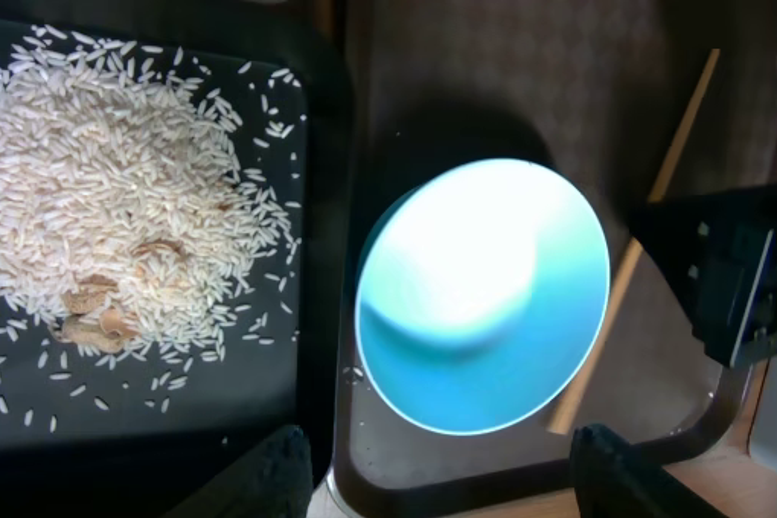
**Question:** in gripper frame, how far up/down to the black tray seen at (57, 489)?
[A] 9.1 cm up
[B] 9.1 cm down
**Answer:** B

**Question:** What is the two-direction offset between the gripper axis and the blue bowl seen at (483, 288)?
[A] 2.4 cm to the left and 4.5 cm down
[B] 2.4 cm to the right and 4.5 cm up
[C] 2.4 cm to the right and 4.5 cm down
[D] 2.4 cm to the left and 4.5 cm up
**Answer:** C

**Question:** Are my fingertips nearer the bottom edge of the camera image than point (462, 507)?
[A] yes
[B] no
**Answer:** B

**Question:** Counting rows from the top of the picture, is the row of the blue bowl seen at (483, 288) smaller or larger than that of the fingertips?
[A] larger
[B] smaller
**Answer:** B

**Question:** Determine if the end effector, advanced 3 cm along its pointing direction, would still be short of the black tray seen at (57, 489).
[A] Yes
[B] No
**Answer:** A

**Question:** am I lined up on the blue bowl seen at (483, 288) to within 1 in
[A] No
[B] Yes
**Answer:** A

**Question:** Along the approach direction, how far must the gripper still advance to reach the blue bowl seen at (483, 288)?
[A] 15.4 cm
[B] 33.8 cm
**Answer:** A

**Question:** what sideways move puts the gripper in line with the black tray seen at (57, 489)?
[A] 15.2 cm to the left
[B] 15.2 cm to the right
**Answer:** A

